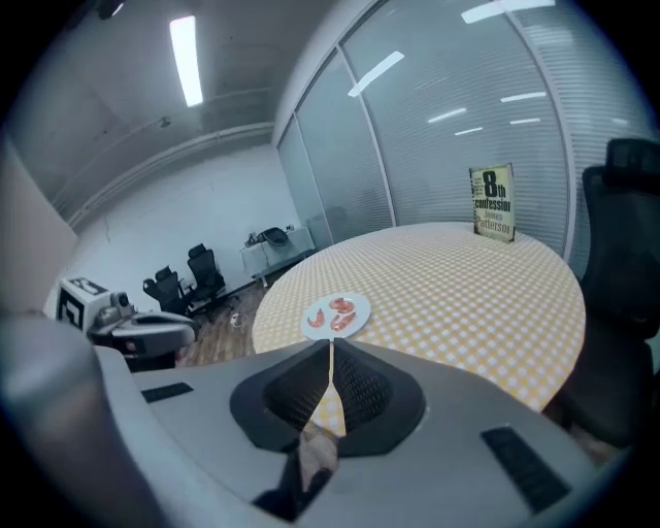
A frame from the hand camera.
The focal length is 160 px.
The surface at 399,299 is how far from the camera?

Looks like 0.311 m.

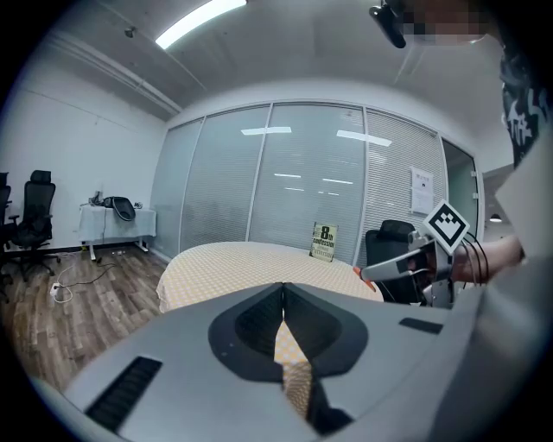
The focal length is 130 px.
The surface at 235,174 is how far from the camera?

Looks like 1.403 m.

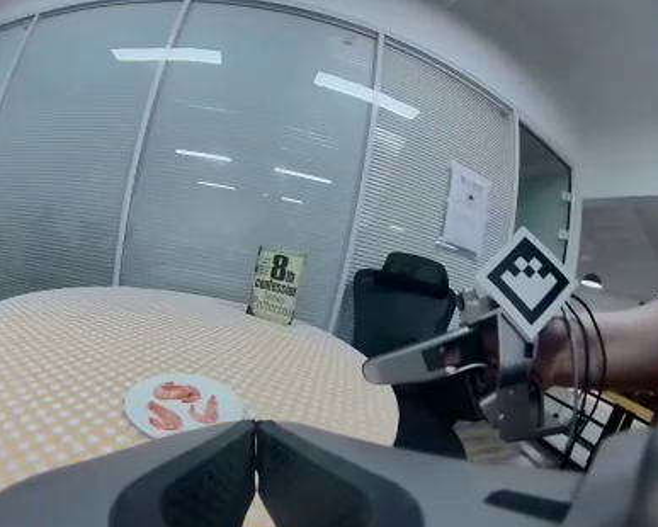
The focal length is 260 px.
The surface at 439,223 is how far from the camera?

Looks like 1.485 m.

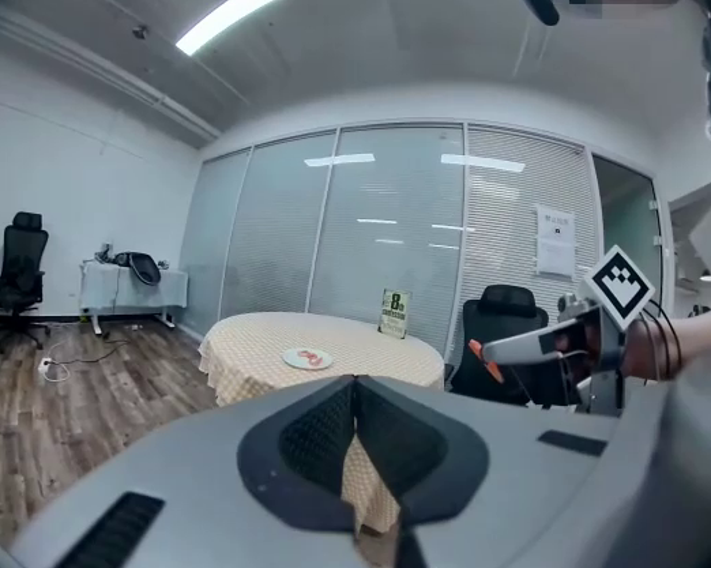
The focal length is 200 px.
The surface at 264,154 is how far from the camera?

Looks like 1.895 m.

